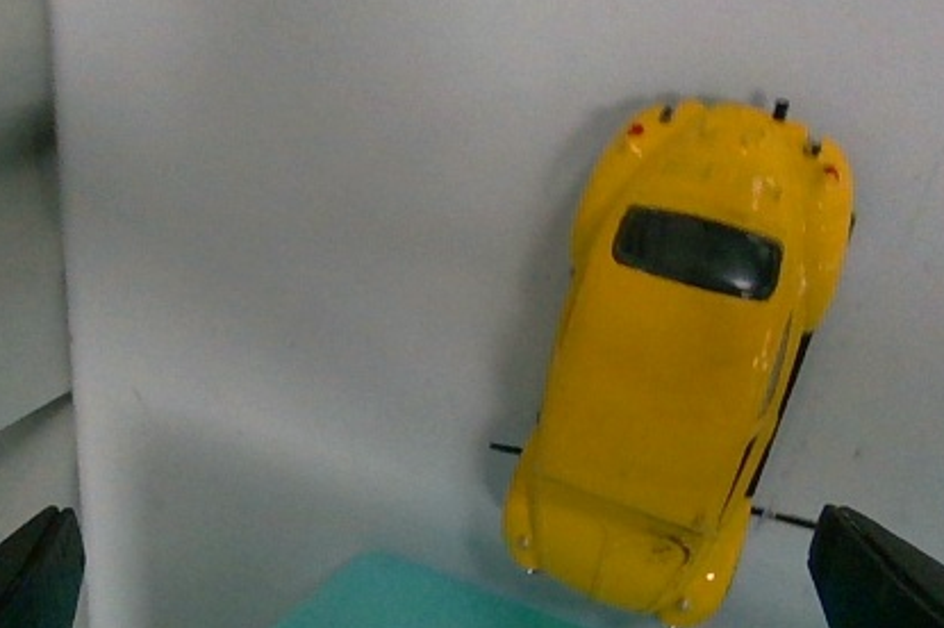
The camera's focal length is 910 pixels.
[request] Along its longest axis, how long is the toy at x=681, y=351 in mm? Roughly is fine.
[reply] 102
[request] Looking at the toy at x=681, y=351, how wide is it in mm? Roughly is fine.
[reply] 41
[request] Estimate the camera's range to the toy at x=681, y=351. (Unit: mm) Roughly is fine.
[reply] 154
